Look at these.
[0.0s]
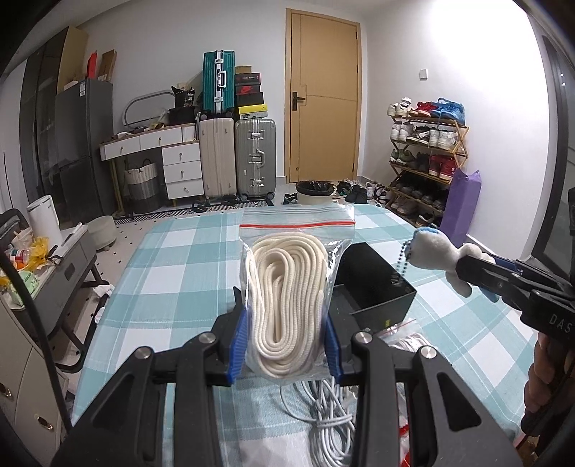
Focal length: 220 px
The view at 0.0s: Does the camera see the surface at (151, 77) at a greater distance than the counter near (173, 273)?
yes

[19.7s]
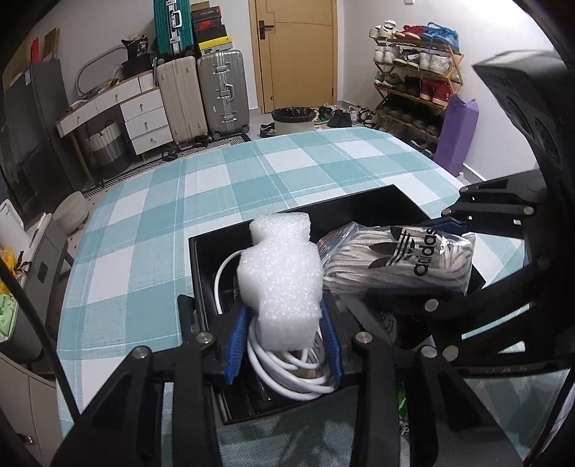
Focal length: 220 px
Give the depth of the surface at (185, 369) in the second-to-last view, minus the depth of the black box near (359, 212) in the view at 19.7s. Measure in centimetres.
-12.4

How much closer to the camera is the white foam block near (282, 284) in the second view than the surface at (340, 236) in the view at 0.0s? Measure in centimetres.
3.7

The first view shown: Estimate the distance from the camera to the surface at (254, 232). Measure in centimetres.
13.6

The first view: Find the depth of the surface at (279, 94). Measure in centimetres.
195.5

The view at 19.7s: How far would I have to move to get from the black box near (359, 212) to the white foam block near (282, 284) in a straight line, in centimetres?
12.0

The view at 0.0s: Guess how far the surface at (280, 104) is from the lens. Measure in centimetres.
201.4

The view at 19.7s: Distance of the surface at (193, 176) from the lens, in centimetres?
34.7

